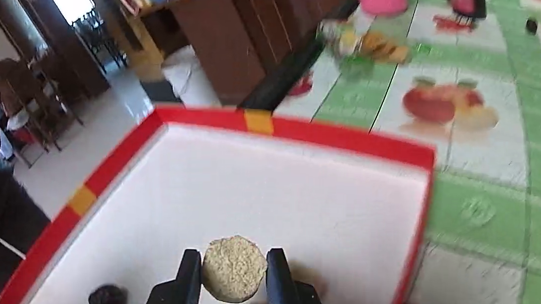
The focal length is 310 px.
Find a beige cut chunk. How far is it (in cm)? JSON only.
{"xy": [233, 268], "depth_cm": 11.3}
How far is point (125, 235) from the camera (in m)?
0.237
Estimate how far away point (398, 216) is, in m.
0.164
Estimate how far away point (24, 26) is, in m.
3.132
